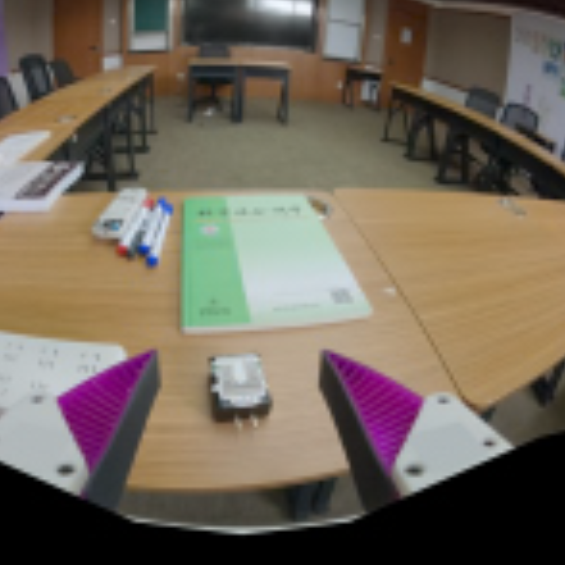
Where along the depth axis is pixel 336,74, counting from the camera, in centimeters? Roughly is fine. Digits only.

500

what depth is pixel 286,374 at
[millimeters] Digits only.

315

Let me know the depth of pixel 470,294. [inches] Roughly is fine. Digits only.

17

